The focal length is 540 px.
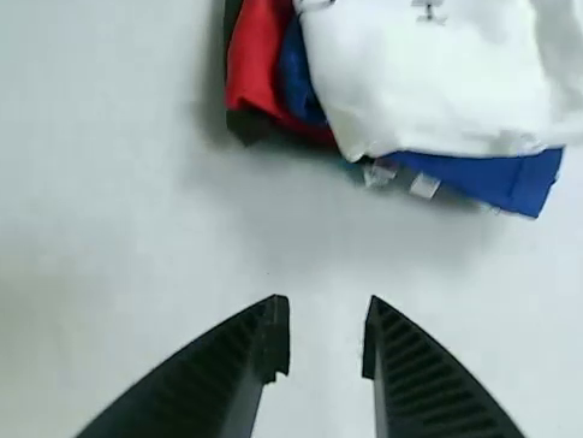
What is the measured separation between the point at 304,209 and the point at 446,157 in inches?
3.52

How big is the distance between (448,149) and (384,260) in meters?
0.081

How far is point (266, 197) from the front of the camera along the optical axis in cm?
32.2

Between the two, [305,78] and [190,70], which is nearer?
[305,78]

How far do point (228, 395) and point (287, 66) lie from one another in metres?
0.217

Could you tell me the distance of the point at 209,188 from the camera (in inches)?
12.63

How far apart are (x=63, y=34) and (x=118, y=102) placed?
60mm

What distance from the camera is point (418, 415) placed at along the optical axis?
3.62 inches

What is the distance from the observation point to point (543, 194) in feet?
0.901

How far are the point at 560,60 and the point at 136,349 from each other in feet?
0.871

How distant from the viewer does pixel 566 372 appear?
0.998 ft

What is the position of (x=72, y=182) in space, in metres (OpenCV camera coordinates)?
(-0.123, -0.020, 0.313)

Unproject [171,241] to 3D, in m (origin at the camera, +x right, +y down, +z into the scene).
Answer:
(-0.067, 0.013, 0.307)

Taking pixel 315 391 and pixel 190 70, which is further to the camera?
pixel 190 70

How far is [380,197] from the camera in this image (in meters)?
0.331

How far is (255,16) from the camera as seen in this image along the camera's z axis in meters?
0.311

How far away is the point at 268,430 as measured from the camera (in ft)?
0.906

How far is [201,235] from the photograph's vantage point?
31.0 cm

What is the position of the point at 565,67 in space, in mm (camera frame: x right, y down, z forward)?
(141, -77, 275)
